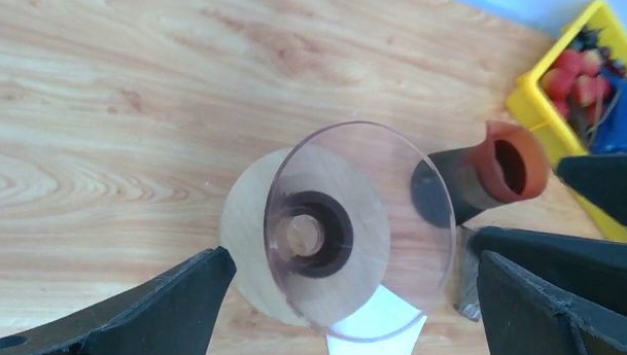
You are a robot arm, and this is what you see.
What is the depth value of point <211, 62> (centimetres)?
In this image, the depth of point <211, 62> is roughly 45.9 cm.
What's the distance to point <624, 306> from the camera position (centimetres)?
The distance between the lens and point <624, 306> is 13.7 cm.
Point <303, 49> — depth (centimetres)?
In camera coordinates, point <303, 49> has a depth of 50.1 cm.
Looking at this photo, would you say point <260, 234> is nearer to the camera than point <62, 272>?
yes
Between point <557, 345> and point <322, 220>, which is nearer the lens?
In the depth comparison of point <322, 220> and point <557, 345>, the closer one is point <557, 345>.
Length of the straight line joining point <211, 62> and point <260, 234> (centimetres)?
Point <260, 234> lies at a distance from point <211, 62> of about 24.1 cm.
